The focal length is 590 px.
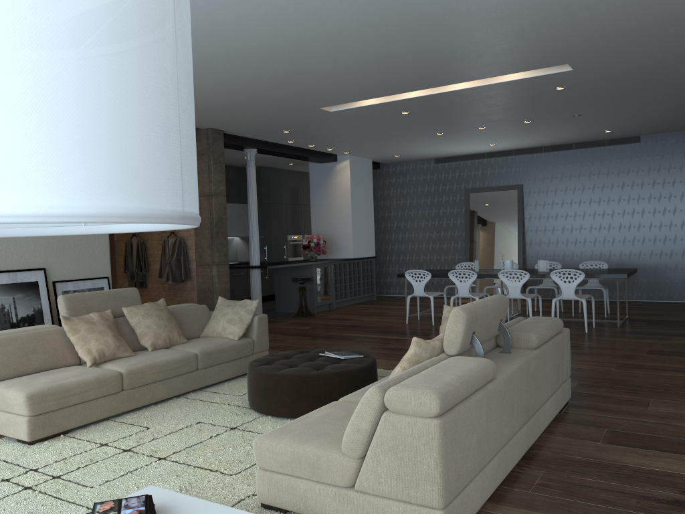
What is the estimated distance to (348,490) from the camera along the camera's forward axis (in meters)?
2.64

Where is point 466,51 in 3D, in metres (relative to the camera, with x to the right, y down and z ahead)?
(1.13, -1.87, 5.40)

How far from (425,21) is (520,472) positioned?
3.32 meters

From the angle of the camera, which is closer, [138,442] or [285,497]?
[285,497]

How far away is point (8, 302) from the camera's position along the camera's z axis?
5.98 metres

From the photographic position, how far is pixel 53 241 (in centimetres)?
647

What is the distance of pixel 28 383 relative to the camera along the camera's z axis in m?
4.21

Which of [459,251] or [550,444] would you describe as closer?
[550,444]

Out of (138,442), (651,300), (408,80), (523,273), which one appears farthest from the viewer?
(651,300)

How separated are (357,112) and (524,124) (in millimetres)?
2931

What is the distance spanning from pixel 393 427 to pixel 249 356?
3.57 m

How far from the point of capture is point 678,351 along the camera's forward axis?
250 inches

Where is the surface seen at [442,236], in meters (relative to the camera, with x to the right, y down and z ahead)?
(2.16, -0.44, 12.79)

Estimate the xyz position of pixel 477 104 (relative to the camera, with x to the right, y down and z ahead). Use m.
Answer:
(1.74, -1.96, 7.62)

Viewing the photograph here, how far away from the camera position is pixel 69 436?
4155 mm

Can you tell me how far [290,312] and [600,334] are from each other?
554cm

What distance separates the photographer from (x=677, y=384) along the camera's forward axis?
5009 mm

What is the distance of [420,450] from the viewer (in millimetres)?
2432

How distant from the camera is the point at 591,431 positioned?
3.92 m

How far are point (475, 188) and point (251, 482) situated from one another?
1000 centimetres

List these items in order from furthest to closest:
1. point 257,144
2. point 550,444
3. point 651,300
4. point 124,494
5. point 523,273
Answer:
point 651,300, point 257,144, point 523,273, point 550,444, point 124,494

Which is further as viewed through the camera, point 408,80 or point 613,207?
point 613,207

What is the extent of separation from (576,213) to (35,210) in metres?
11.8
